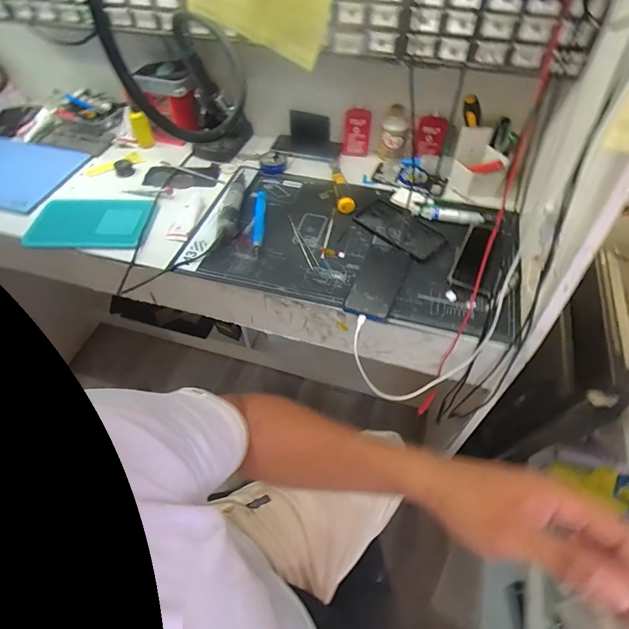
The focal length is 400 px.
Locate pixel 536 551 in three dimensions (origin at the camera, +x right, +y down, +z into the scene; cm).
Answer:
(14.1, 15.0, 25.5)

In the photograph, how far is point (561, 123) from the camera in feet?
2.151

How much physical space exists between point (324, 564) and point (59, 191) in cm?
80.6

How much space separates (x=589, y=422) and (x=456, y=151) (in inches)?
22.79

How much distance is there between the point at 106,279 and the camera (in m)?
0.718

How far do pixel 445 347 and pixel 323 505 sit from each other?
311mm

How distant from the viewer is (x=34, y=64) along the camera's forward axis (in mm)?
791

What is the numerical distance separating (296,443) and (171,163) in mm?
701

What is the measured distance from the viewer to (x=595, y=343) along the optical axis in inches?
31.23

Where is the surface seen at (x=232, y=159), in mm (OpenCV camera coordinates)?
(-178, -335, 874)

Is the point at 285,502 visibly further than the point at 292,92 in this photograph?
No

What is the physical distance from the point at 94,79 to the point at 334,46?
0.535 metres

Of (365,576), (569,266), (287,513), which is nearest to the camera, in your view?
(569,266)

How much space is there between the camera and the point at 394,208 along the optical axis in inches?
31.43

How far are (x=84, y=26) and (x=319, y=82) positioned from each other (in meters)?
0.419

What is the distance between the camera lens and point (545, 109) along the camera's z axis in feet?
2.173

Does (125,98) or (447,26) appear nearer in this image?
(447,26)

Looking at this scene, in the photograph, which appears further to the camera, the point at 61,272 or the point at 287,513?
the point at 61,272

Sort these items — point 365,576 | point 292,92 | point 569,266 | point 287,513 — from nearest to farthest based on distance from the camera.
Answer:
point 569,266
point 287,513
point 365,576
point 292,92

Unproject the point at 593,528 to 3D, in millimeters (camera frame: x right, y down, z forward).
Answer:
(184, 141, 265)

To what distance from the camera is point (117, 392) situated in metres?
0.294

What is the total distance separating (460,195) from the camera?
82.7 cm

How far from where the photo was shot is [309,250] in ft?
2.349
